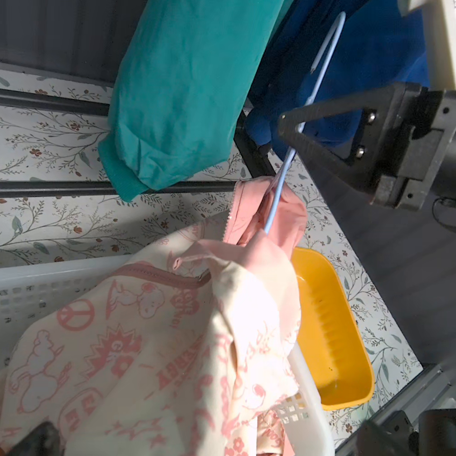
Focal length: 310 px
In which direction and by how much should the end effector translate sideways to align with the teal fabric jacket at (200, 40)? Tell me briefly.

Close to 0.1 in to the left.

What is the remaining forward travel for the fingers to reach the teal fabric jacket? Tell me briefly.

Roughly 7.5 in ahead of the tips.

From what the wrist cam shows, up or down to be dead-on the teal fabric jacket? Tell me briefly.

Up from the camera's view.

